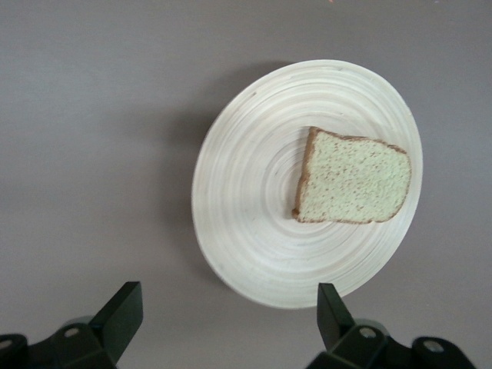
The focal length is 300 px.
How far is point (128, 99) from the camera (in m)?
0.30
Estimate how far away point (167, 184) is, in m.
0.34
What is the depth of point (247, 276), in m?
0.37
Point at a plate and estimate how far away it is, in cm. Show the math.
Position in the image: (272, 257)
Edges: (307, 61), (307, 306)
Span in the image = 306 − 61 = 245 px
True span ≈ 29.8 cm
Distance = focal length × true span ÷ span in the image = 300 × 29.8 ÷ 245 = 36.5 cm
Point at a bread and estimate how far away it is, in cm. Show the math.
Position in the image: (354, 181)
Edges: (346, 222), (362, 137)
Span in the image = √((362 − 346)² + (222 − 137)²) = 86 px
True span ≈ 10.9 cm
Distance = focal length × true span ÷ span in the image = 300 × 10.9 ÷ 86 = 38.0 cm
